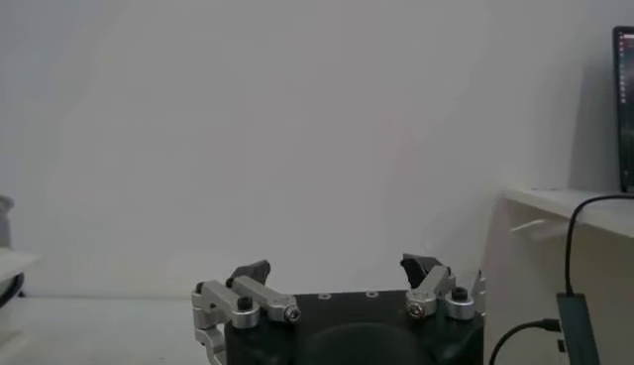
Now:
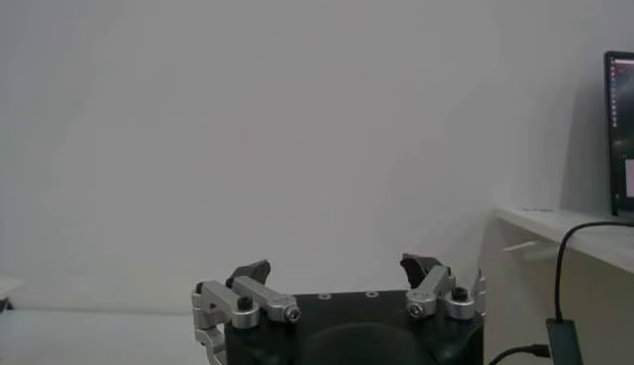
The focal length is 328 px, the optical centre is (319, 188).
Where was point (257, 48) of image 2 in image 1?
[260, 29]
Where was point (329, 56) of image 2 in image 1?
[333, 36]
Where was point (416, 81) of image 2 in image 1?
[421, 61]
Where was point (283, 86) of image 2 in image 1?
[287, 69]
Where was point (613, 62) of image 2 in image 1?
[622, 38]
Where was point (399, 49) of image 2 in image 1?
[404, 28]
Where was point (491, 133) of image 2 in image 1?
[498, 112]
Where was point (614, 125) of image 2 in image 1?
[623, 101]
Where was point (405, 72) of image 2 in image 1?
[410, 52]
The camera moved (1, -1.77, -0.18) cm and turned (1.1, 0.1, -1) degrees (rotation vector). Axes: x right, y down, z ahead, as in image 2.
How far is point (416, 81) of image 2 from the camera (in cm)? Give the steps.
Same point in image 1: (421, 61)
Lens distortion: small
Corrected for the turn = (421, 61) rotated by (-1.1, -0.1, 1) degrees = (422, 70)
Shift in y = 70 - 81 = -11 px
Pixels from centre = 70 - 188 = -118 px
Depth = (focal length * move down - pixels from centre * move ahead) / shift = (328 * (-1.77) - (-118) * (-0.18)) / (-11) = (-580.56 - 21.24) / (-11) = -601.8 / (-11) = 54.7 cm
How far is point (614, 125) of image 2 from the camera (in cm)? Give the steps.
Same point in image 1: (623, 101)
Lens distortion: small
Corrected for the turn = (623, 101) rotated by (-1.1, -0.1, 1) degrees = (622, 113)
Shift in y = 113 - 125 = -12 px
Pixels from centre = 113 - 188 = -75 px
Depth = (focal length * move down - pixels from centre * move ahead) / shift = (328 * (-1.77) - (-75) * (-0.18)) / (-12) = (-580.56 - 13.5) / (-12) = -594.06 / (-12) = 49.5 cm
